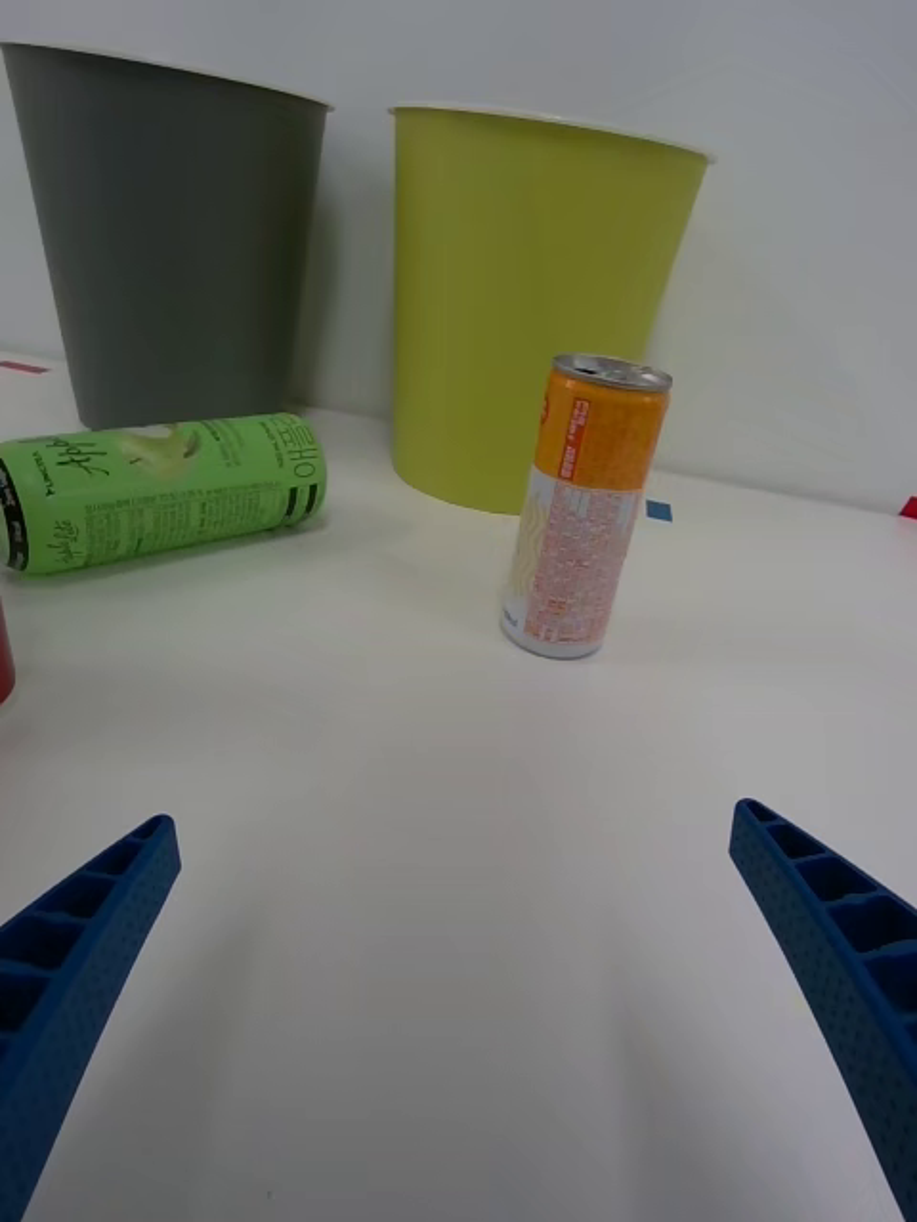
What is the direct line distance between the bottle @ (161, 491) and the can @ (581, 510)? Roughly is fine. about 20 cm
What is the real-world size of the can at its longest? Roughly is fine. about 14 cm
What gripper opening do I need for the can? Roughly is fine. about 5 cm
